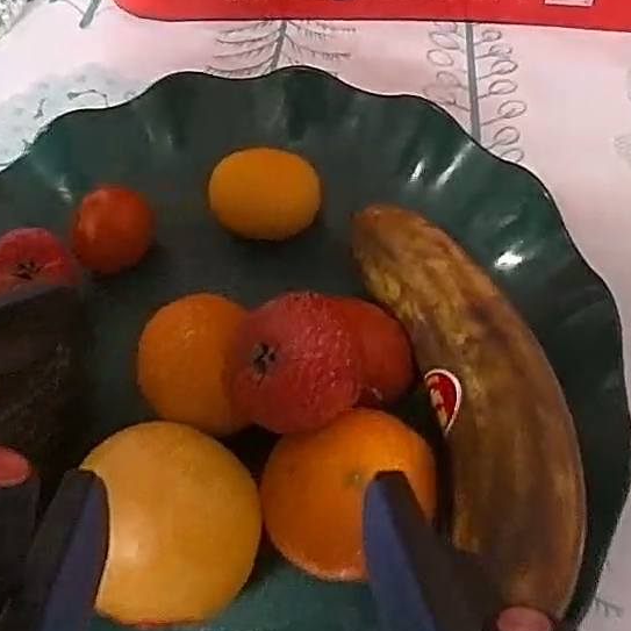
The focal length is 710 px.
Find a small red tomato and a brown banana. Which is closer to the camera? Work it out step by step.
Small red tomato: pixel (112, 235), depth: about 23.1 cm
Brown banana: pixel (518, 481), depth: about 15.4 cm
Comparison: 15.4 < 23.1
Closer: brown banana
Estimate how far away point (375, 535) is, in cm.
10.8
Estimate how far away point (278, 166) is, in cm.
22.5
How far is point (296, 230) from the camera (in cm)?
23.0
